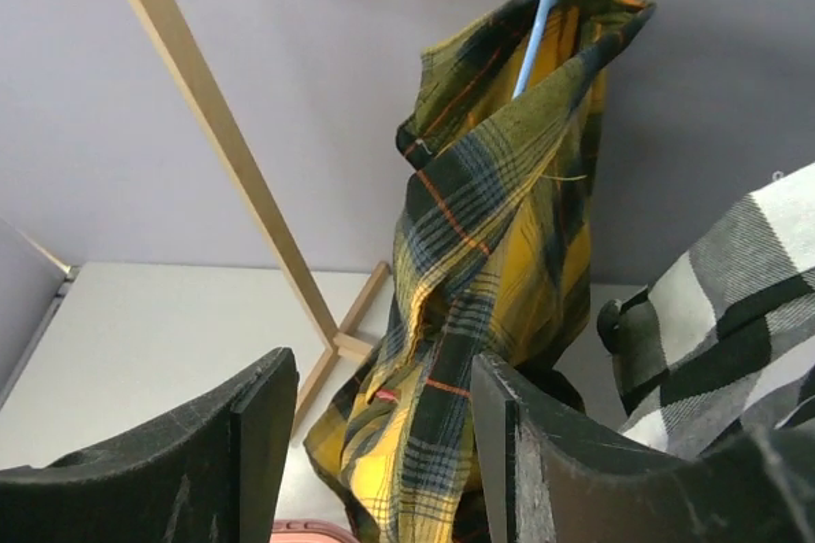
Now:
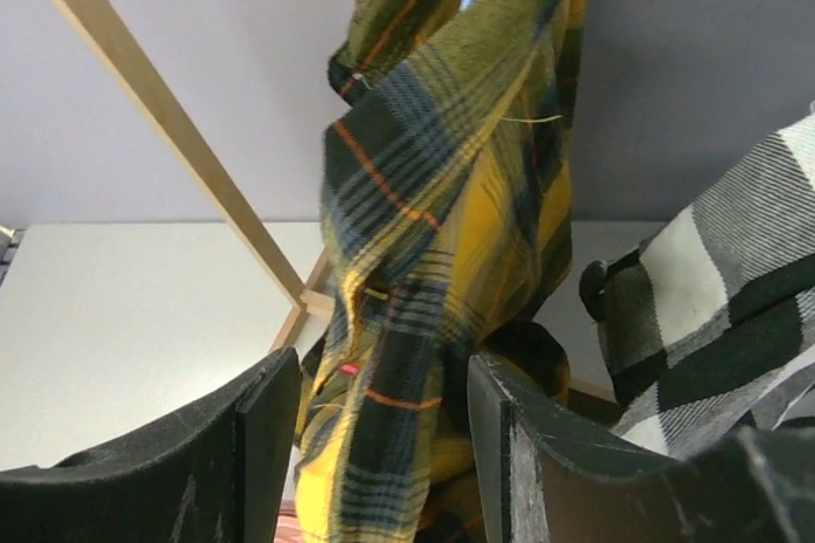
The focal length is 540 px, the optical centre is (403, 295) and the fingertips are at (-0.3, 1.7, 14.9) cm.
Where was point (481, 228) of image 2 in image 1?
[518, 265]
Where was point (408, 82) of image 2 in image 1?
[474, 145]
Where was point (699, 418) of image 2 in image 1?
[692, 412]
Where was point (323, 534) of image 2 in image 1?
[384, 496]
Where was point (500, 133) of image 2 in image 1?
[537, 189]
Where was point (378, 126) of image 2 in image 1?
[451, 175]
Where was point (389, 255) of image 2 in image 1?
[451, 273]
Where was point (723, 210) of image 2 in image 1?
[712, 252]
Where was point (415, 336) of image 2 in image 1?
[469, 337]
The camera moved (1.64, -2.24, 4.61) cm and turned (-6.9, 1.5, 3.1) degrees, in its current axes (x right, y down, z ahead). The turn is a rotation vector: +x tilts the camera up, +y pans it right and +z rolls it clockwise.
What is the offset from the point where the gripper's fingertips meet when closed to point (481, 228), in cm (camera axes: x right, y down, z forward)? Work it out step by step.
Match in image 1: (518, 265)
Lens distortion: small
Without the rotation = (518, 265) rotated by (6.9, -1.5, -3.1) degrees = (501, 193)
Shift in y = 193 − 228 = -35 px
Pixels from centre = 193 − 295 = -102 px
Depth = (focal length × move down − pixels from centre × move ahead) / shift = (540 × (-2.24) − (-102) × 4.61) / (-35) = (-1209.6 − (-470.22)) / (-35) = -739.38 / (-35) = 21.1 cm
Right of the camera = (x − centre x) × depth / focal length = (481 − 403) × 21.1 / 540 = 3.0 cm
Down from the camera = (y − centre y) × depth / focal length = (228 − 295) × 21.1 / 540 = -2.6 cm
From the fingertips = (right, down, depth) − fingertips = (3.0, -2.6, 21.1) − (-0.3, 1.7, 14.9) = (3.3, -4.3, 6.2) cm
Is that point where the fingertips would close? no
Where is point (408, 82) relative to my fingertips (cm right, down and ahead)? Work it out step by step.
Match in image 1: (474, 145)
Lens distortion: small
Without the rotation = (474, 145) rotated by (6.9, -1.5, -3.1) degrees = (452, 69)
Shift in x = 452 − 408 = 44 px
Pixels from centre = 452 − 403 = 49 px
Depth = (focal length × move right − pixels from centre × move ahead) / shift = (540 × 1.64 − 49 × 4.61) / 44 = (885.6 − 225.89) / 44 = 659.71 / 44 = 15.0 cm
Right of the camera = (x − centre x) × depth / focal length = (408 − 403) × 15.0 / 540 = 0.1 cm
Down from the camera = (y − centre y) × depth / focal length = (82 − 295) × 15.0 / 540 = -5.9 cm
From the fingertips = (right, down, depth) − fingertips = (0.1, -5.9, 15.0) − (-0.3, 1.7, 14.9) = (0.4, -7.6, 0.1) cm
Is that point where the fingertips would close? no
